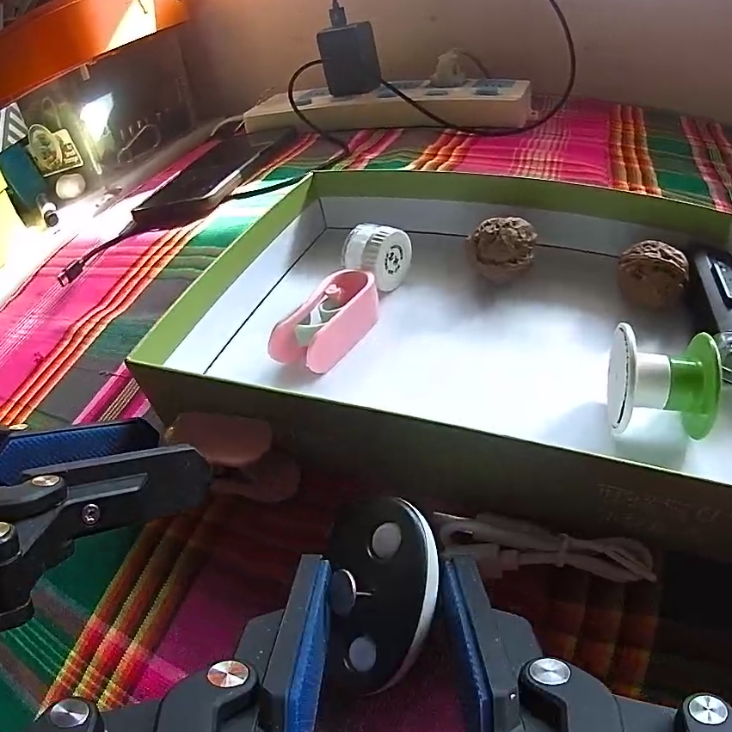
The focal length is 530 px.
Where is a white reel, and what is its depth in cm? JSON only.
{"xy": [381, 255], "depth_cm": 20.4}
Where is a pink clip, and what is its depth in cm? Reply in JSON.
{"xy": [329, 323], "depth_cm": 18.7}
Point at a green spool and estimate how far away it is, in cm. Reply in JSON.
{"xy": [663, 379], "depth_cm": 13.8}
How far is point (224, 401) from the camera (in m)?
0.155
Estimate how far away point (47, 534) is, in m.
0.093
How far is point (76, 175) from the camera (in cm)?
44.1
